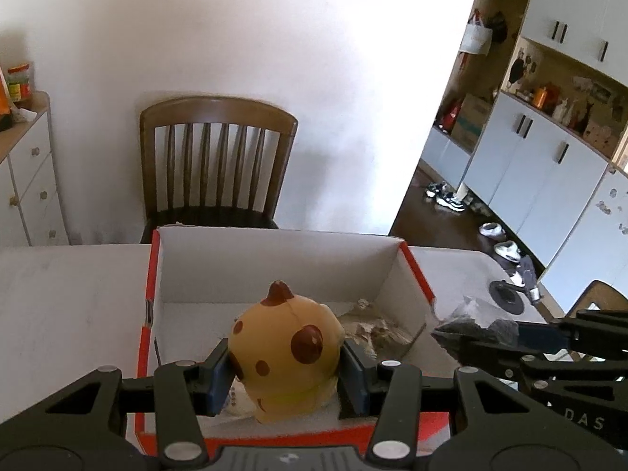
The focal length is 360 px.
Question: Jaw opening for the yellow toy, in mm? Tell me briefly.
Answer: 40 mm

Question: Work out how far the wooden chair at [217, 163] is from the open red-edged box at [390, 258]. I need it in mm. Answer in a sentence.
Answer: My estimate is 787 mm.

Question: Please report the distance between the lens and the open red-edged box. I need it in mm. Answer in a sentence.
Answer: I'd estimate 413 mm.

Question: Quick one: depth of the yellow toy, in mm? Tell me briefly.
Answer: Roughly 114 mm from the viewpoint.

Question: How far would I have to move to get from the pale counter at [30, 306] to the yellow toy at [286, 348] in a straight line, in mm? Tell me briefly.
Answer: Around 388 mm.

